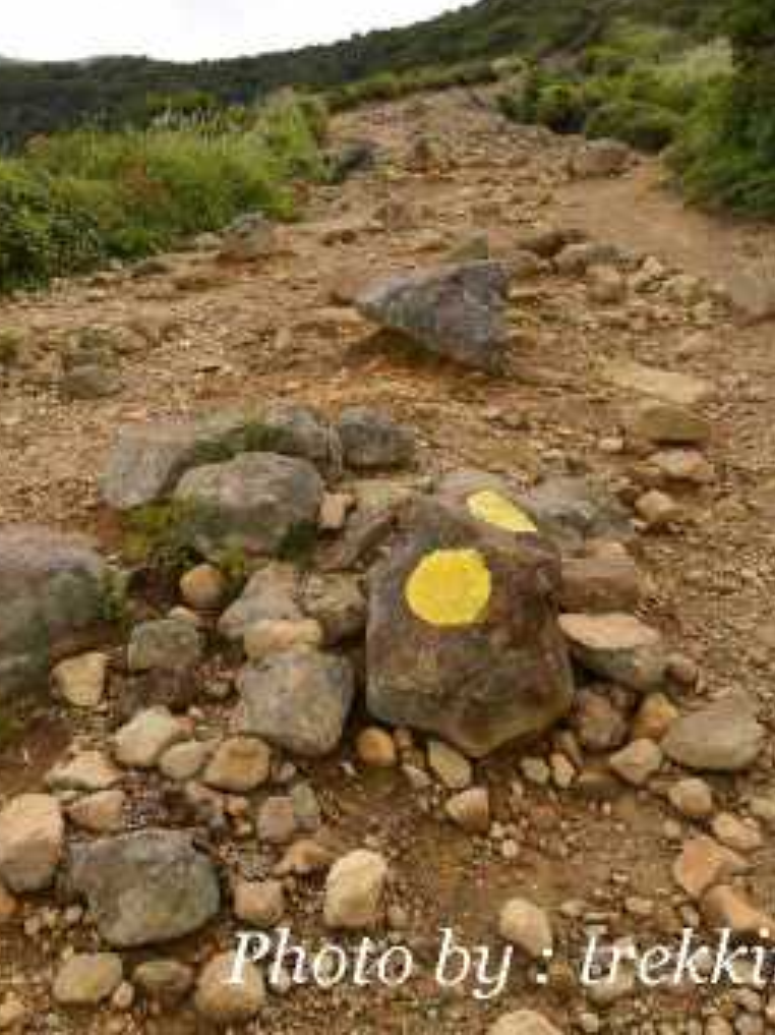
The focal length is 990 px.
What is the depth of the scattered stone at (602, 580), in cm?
334.4
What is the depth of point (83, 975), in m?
2.256
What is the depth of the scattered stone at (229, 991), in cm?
221.2
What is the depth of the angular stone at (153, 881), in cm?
237.3
